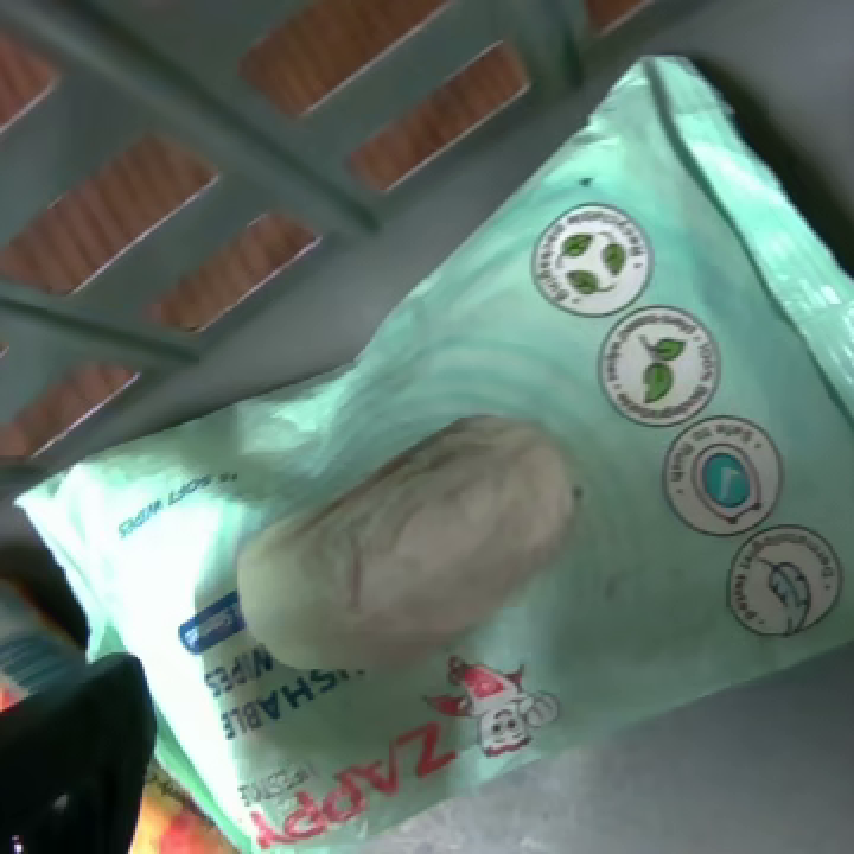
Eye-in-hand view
How long is a straight line from the fingertips to the white-green package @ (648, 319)? Reply in plain English.
Distance is 50 mm.
